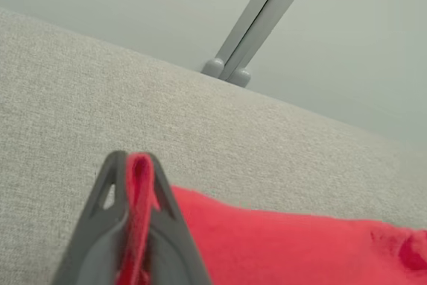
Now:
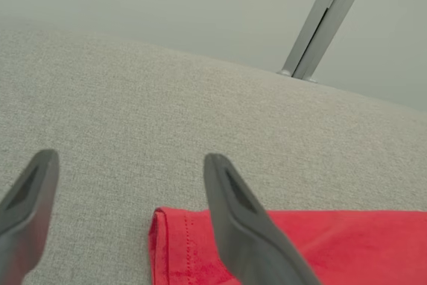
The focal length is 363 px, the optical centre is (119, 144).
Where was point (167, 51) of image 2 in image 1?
[81, 43]
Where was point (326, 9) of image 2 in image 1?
out of view
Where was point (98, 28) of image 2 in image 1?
out of view
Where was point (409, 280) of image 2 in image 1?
out of view
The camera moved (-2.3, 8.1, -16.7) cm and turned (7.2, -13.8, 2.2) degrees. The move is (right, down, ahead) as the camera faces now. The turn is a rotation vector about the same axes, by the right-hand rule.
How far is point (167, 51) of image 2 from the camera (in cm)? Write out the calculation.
In image 1: (81, 43)
Lens distortion: small
Corrected for the turn = (81, 43) rotated by (-7.2, 13.8, -2.2) degrees = (166, 91)
Parallax in y = 91 - 51 = 40 px
Pixels from centre = 91 - 144 = -53 px
Depth = (focal length * move down - pixels from centre * move ahead) / parallax = (363 * 8.1 - (-53) * (-16.7)) / 40 = (2940.3 - 885.1) / 40 = 2055.2 / 40 = 51.4 cm
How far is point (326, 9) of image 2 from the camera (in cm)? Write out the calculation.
In image 1: out of view, so can't triangulate
Depth by eye ≈ 77.5 cm
